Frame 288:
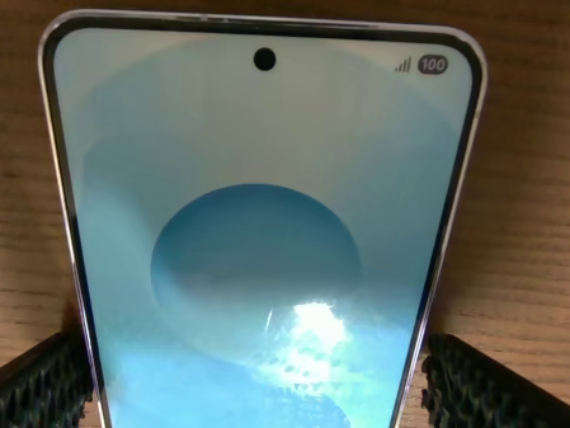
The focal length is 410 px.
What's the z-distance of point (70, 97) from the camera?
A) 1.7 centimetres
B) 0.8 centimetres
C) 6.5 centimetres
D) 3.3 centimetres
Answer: C) 6.5 centimetres
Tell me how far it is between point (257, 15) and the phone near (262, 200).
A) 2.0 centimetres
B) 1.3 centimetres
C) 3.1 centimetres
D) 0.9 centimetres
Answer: C) 3.1 centimetres
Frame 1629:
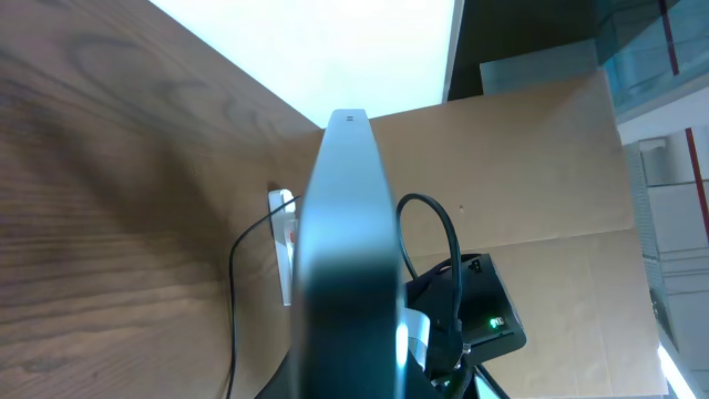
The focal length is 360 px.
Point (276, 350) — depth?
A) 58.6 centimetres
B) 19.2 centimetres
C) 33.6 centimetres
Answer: A) 58.6 centimetres
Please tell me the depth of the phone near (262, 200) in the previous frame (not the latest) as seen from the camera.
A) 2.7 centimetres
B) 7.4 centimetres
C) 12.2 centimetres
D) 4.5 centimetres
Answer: B) 7.4 centimetres
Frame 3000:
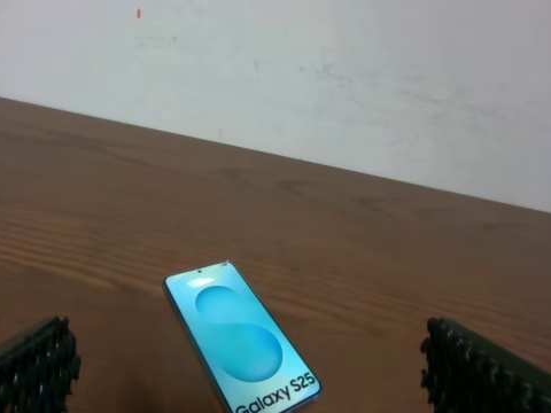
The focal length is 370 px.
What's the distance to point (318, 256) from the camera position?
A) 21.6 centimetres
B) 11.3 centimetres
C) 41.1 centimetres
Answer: C) 41.1 centimetres
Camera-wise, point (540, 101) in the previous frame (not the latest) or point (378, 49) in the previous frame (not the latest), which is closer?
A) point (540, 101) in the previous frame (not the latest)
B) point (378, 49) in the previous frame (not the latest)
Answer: B) point (378, 49) in the previous frame (not the latest)
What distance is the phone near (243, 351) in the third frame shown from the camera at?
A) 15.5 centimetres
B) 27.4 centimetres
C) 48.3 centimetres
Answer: B) 27.4 centimetres
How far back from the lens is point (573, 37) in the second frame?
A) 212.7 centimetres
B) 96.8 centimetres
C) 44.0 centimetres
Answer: B) 96.8 centimetres
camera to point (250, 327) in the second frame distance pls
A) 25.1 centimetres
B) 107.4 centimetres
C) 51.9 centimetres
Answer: C) 51.9 centimetres
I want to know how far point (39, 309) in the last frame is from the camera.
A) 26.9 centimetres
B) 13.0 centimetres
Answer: A) 26.9 centimetres
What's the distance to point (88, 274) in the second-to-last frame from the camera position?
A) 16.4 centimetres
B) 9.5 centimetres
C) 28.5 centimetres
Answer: C) 28.5 centimetres
